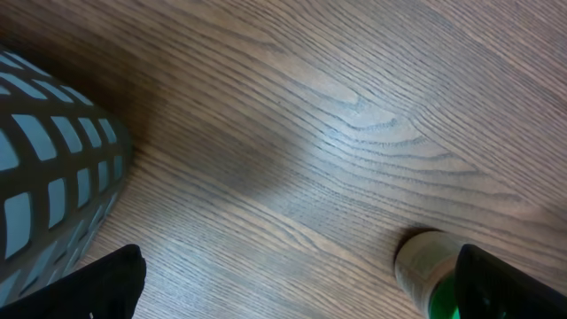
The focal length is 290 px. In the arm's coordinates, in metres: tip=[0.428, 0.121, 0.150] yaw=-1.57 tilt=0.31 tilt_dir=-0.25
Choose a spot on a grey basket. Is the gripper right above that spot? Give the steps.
Grey basket: pixel (66, 145)
Going straight down, the gripper lands at: (269, 171)
Gap right in the picture ≈ -0.096 m
Gap up in the picture ≈ 0.033 m
Picture right, in the arm's axes = (cos(yaw), sin(yaw)) = (cos(-1.57), sin(-1.57)) = (0.001, -1.000)
Picture up, in the arm's axes = (-sin(yaw), cos(yaw)) = (1.000, 0.001)
Move = gap right · picture right + gap up · picture up = -0.096 · (0.001, -1.000) + 0.033 · (1.000, 0.001) = (0.033, 0.096) m
New position = tip + move = (0.428, 0.121) + (0.033, 0.096) = (0.461, 0.217) m
Length of the move = √(0.033² + 0.096²) = 0.102 m
Lined up (within 0.02 m)? 0.102 ≥ 0.02, so no
